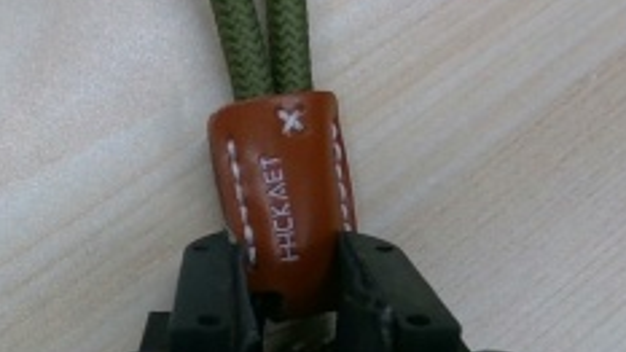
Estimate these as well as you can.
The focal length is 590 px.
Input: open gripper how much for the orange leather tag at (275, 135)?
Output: 2.0 cm.
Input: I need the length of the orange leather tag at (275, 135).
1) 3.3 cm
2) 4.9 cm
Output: 1)
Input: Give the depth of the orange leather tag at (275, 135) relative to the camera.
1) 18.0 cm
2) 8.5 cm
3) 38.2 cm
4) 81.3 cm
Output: 2)
